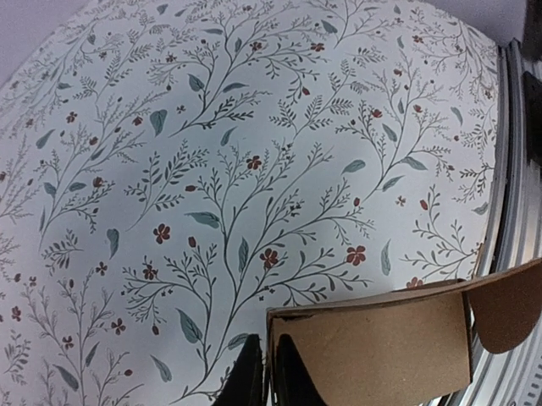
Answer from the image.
Q: Estimate depth: pixel [430, 47]. I need it in cm. Format: JSON
A: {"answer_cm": 33.3}
Q: Estimate depth: pixel [240, 342]. I need it in cm. Format: JSON
A: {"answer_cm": 21.0}
Q: Estimate depth: pixel [177, 326]. I need it in cm. Format: JSON
A: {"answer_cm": 21.4}
Q: Estimate depth: pixel [138, 73]. I need it in cm. Format: JSON
A: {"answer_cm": 30.7}
Q: Estimate depth: pixel [471, 63]. I need it in cm. Format: JSON
A: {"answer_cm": 32.9}
Q: Estimate depth: pixel [141, 26]. I need it in cm. Format: JSON
A: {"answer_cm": 34.2}
Q: I'd like the distance from the camera to pixel [401, 390]. I need it in cm. Format: JSON
A: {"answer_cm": 10.8}
Q: Could you tell me how far apart pixel [401, 390] and pixel [430, 47] really are, in cm? Format: JSON
A: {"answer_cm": 41.9}
